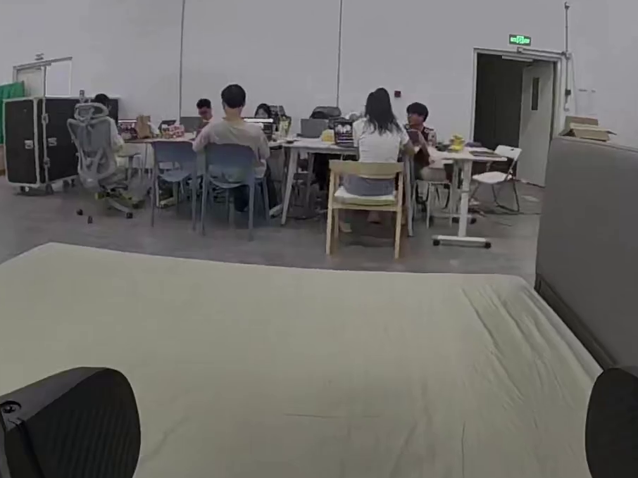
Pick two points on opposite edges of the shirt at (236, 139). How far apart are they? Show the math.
True span ~ 56.7 cm
Opposite edges: (199, 131), (268, 147)
Apparent span = sqrt((268 - 199)**2 + (147 - 131)**2) = 71 px
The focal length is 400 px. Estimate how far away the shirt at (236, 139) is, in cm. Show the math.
Distance from the camera = focal length * true span / apparent span = 400 * 56.7 / 71 = 319.4 cm
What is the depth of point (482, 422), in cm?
64.9
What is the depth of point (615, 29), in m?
5.694
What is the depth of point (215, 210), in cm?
415.7
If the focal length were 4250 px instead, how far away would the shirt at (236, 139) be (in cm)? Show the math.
Distance from the camera = focal length * true span / apparent span = 4250 * 56.7 / 71 = 3394.0 cm
